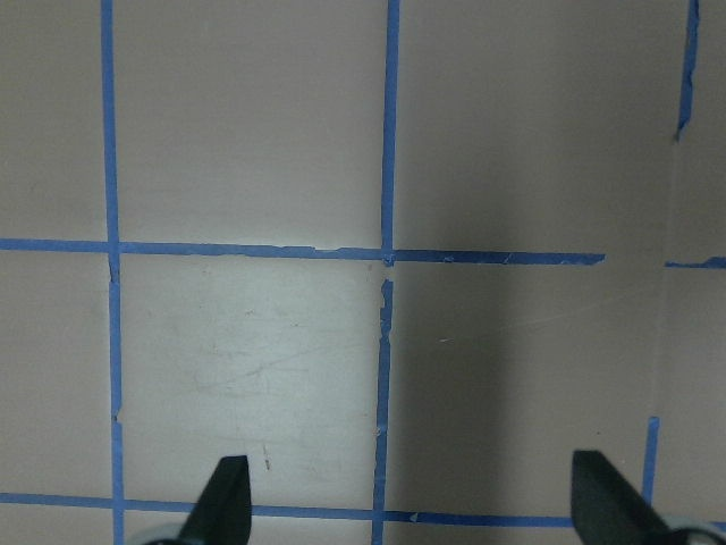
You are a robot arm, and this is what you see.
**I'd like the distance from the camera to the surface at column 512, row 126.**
about 17.4 in

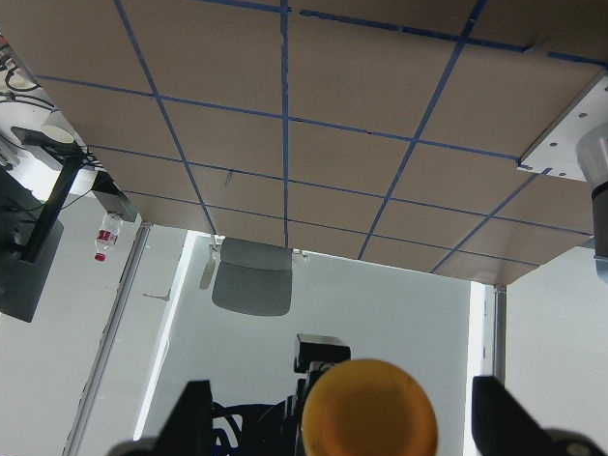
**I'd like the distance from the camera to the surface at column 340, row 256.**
about 58.2 in

